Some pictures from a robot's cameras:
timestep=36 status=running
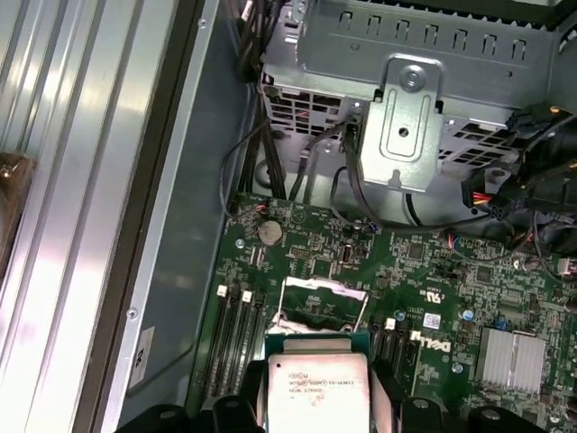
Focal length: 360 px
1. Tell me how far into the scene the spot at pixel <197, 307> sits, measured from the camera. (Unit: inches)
Seen from the camera, the spot at pixel <197, 307> lies at a depth of 11.1in.
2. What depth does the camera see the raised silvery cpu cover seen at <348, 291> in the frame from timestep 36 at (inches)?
The distance from the camera to the raised silvery cpu cover seen at <348, 291> in the frame from timestep 36 is 11.7in.
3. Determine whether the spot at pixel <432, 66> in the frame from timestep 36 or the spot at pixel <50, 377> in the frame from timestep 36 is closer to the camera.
From the camera's viewpoint, the closer of the spot at pixel <432, 66> in the frame from timestep 36 and the spot at pixel <50, 377> in the frame from timestep 36 is the spot at pixel <432, 66> in the frame from timestep 36.
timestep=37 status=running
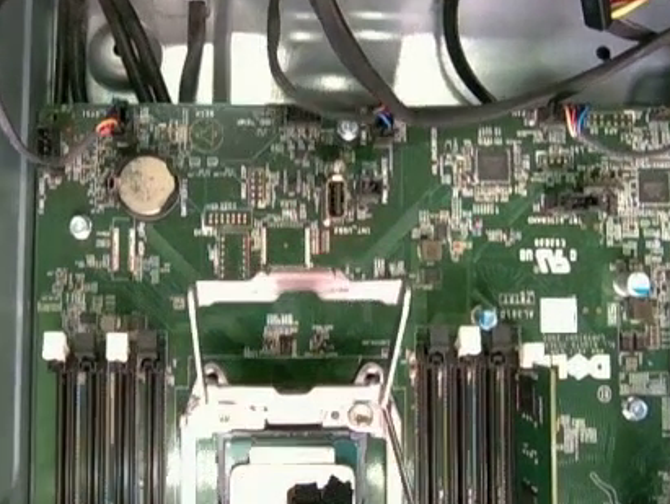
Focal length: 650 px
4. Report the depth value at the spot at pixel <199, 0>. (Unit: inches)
Relative to the camera, the spot at pixel <199, 0> sits at a depth of 9.4in.
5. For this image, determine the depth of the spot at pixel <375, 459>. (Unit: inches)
The image puts the spot at pixel <375, 459> at a depth of 8.9in.
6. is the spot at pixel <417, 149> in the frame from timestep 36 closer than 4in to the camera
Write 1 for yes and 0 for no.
0
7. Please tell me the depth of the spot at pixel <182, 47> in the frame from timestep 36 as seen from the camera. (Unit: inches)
The scene depth at the spot at pixel <182, 47> in the frame from timestep 36 is 6.5in.
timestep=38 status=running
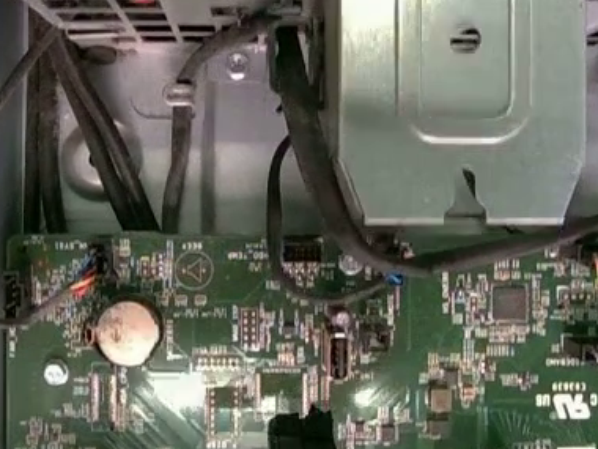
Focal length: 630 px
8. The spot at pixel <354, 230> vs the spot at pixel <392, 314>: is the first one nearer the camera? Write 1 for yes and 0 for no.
1
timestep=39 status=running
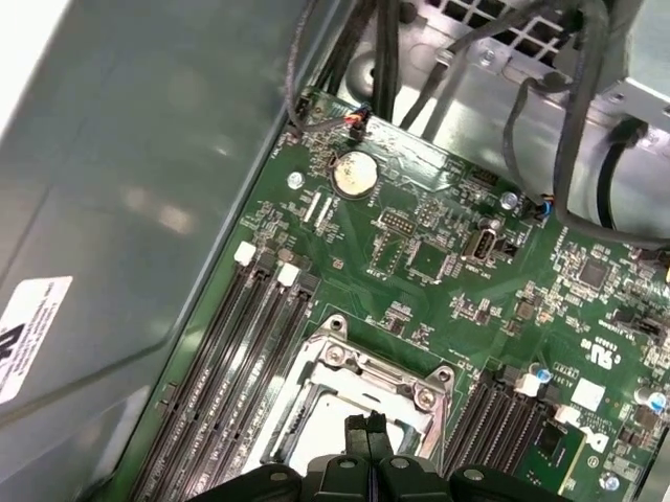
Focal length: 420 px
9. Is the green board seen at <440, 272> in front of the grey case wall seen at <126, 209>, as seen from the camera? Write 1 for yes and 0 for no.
0
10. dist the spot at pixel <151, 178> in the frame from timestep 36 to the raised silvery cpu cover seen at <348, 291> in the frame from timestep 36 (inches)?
In the real scene, the spot at pixel <151, 178> in the frame from timestep 36 and the raised silvery cpu cover seen at <348, 291> in the frame from timestep 36 are separated by 7.6in, point to point.
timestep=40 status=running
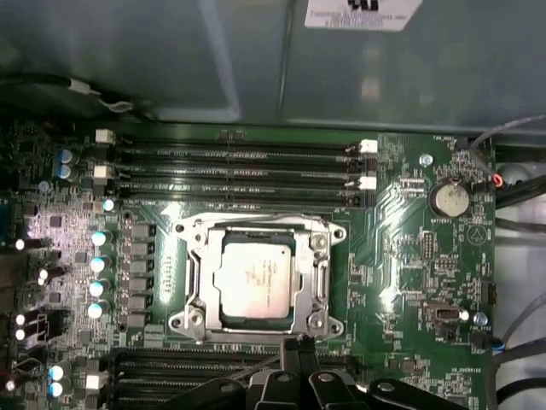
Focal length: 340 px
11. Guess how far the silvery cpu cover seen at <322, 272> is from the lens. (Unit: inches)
Relative to the camera, the silvery cpu cover seen at <322, 272> sits at a depth of 7.7in.
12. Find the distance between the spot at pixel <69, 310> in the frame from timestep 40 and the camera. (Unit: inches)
The depth of the spot at pixel <69, 310> in the frame from timestep 40 is 7.8in.
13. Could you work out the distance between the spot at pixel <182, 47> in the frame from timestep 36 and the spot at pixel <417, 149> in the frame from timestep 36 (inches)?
The real-world distance between the spot at pixel <182, 47> in the frame from timestep 36 and the spot at pixel <417, 149> in the frame from timestep 36 is approximately 5.8in.
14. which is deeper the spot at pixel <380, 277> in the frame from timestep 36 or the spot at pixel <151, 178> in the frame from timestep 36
Ranking the spot at pixel <380, 277> in the frame from timestep 36 and the spot at pixel <151, 178> in the frame from timestep 36 by depth, the farther comes out as the spot at pixel <380, 277> in the frame from timestep 36.
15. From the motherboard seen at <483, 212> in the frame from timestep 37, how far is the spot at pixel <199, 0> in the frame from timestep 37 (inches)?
The straight-line distance between the motherboard seen at <483, 212> in the frame from timestep 37 and the spot at pixel <199, 0> in the frame from timestep 37 is 5.2in.
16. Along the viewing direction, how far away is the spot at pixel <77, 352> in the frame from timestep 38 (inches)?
Looking through the camera, the spot at pixel <77, 352> in the frame from timestep 38 is about 7.8in away.
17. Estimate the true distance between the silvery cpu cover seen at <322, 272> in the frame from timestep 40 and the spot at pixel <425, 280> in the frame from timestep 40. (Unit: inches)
Measured in 3D, the distance from the silvery cpu cover seen at <322, 272> in the frame from timestep 40 to the spot at pixel <425, 280> in the frame from timestep 40 is 2.5in.
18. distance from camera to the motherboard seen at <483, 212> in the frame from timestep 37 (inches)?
The motherboard seen at <483, 212> in the frame from timestep 37 sits 9.3in from the camera.
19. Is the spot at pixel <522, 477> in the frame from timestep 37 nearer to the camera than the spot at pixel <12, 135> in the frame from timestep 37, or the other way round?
In the comparison between the spot at pixel <12, 135> in the frame from timestep 37 and the spot at pixel <522, 477> in the frame from timestep 37, the closer to the camera is the spot at pixel <12, 135> in the frame from timestep 37.
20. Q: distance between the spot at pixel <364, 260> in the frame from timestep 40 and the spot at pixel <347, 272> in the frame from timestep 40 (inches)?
The distance separating the spot at pixel <364, 260> in the frame from timestep 40 and the spot at pixel <347, 272> in the frame from timestep 40 is roughly 0.5in.
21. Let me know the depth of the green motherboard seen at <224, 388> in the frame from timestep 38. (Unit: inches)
Seen from the camera, the green motherboard seen at <224, 388> in the frame from timestep 38 lies at a depth of 8.0in.
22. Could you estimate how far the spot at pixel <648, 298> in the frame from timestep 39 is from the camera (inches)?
The spot at pixel <648, 298> in the frame from timestep 39 sits 7.7in from the camera.
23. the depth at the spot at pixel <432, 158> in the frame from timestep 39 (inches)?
The distance from the camera to the spot at pixel <432, 158> in the frame from timestep 39 is 7.7in.
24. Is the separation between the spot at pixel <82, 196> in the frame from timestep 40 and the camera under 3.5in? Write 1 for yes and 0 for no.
0
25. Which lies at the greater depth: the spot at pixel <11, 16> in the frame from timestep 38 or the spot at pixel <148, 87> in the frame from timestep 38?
Of the two, the spot at pixel <11, 16> in the frame from timestep 38 and the spot at pixel <148, 87> in the frame from timestep 38, the farther is the spot at pixel <148, 87> in the frame from timestep 38.
